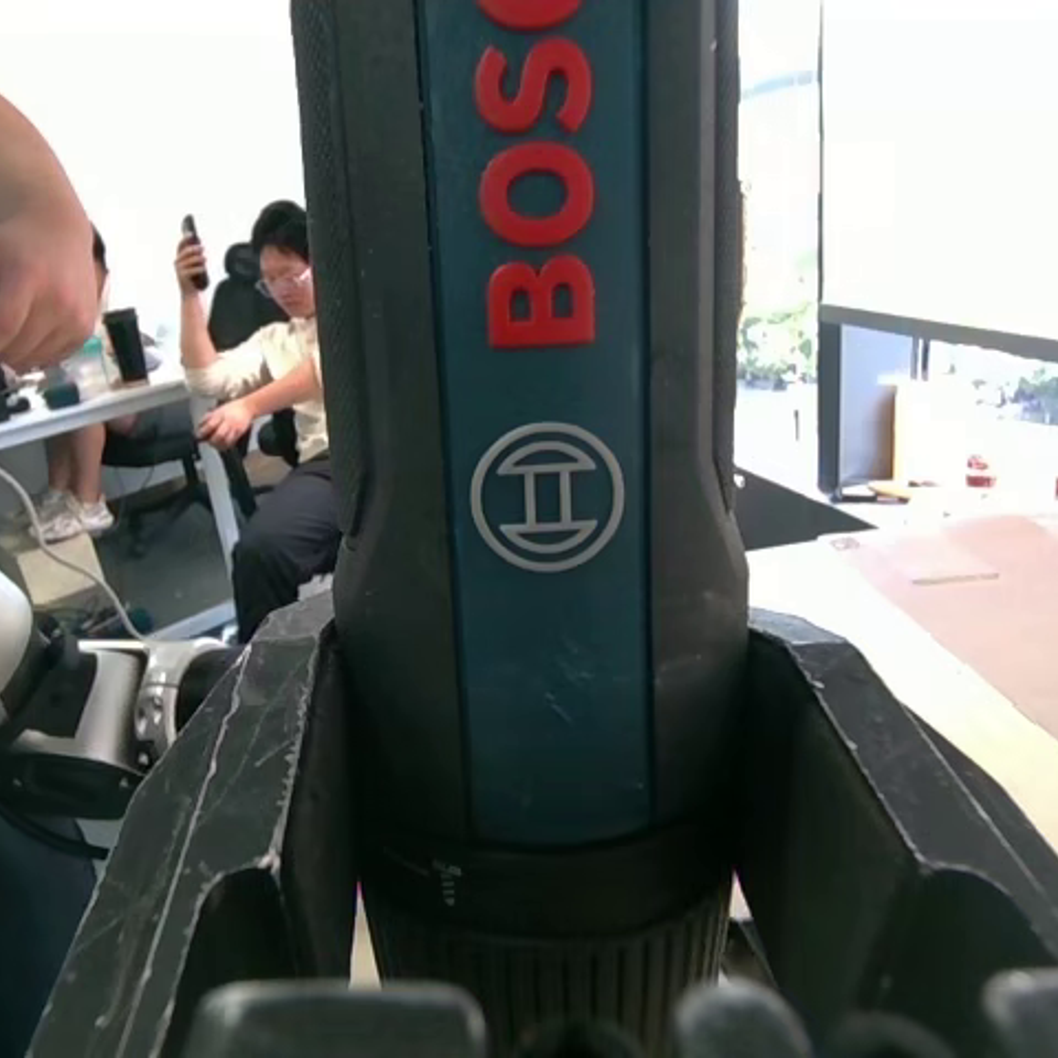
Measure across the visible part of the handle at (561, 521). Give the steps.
Physical span ≈ 3.1 cm
Edges: (344, 528), (727, 517)
Apparent span = √((727 - 344)² + (528 - 517)²) = 383 px
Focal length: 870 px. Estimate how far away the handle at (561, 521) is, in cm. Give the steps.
Distance from the camera = focal length × physical span / apparent span = 870 × 3.1 / 383 = 7.0 cm
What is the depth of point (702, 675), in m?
0.074
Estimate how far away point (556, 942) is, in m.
0.077
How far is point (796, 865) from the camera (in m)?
0.071
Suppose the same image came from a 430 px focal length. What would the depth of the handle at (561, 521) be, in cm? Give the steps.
Distance from the camera = focal length × physical span / apparent span = 430 × 3.1 / 383 = 3.5 cm
